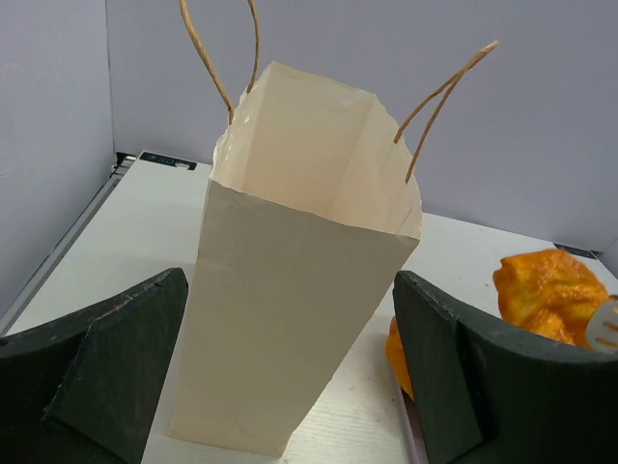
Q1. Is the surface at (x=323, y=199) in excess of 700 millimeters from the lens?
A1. no

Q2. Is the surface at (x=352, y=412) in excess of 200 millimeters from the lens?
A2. yes

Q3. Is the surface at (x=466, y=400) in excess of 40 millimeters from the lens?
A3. yes

